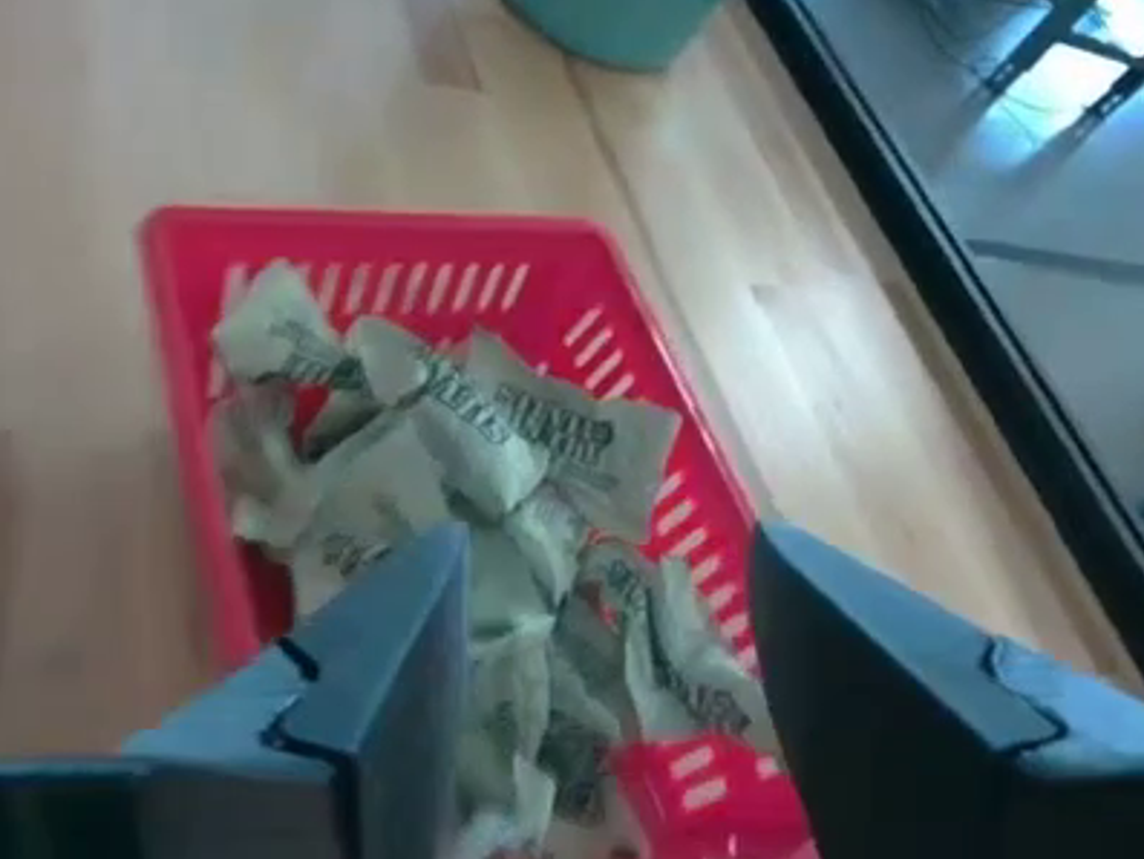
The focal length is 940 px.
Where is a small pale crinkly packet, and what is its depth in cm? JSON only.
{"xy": [494, 465], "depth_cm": 19.3}
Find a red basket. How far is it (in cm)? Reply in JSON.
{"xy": [520, 275], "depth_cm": 23.4}
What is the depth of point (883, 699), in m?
0.07
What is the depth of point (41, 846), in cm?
3.5
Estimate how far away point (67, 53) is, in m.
0.27
